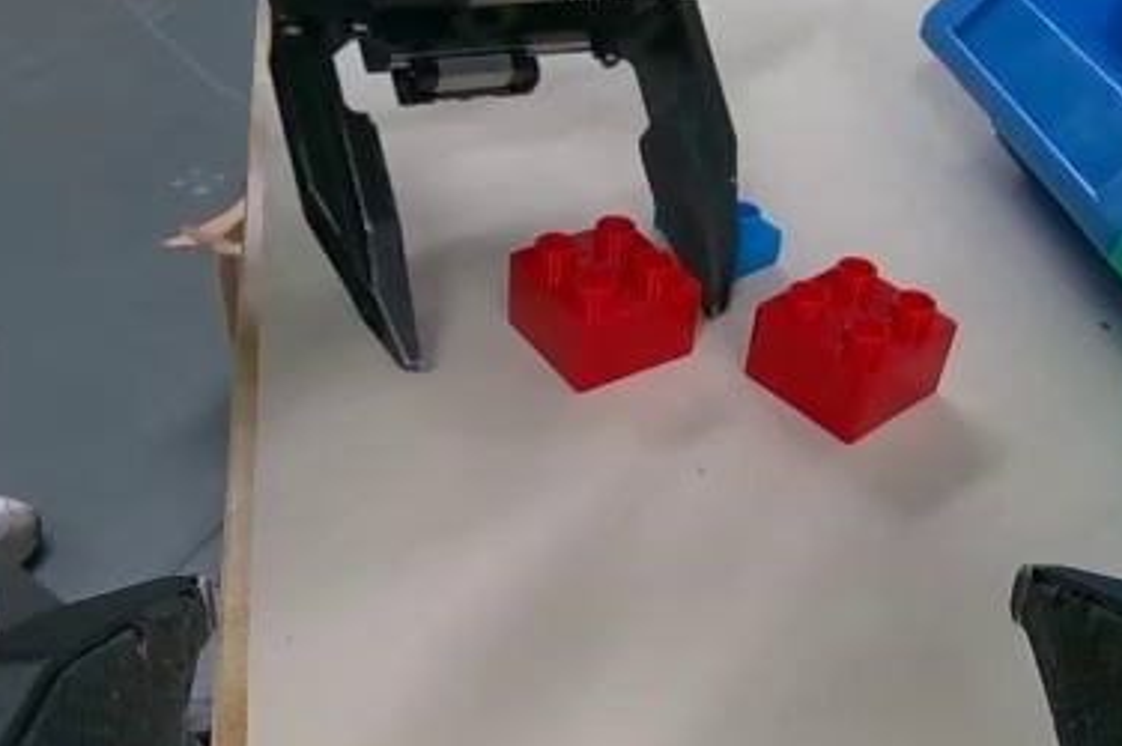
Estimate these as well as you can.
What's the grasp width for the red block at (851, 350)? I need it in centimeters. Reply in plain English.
3.8 centimetres or so.
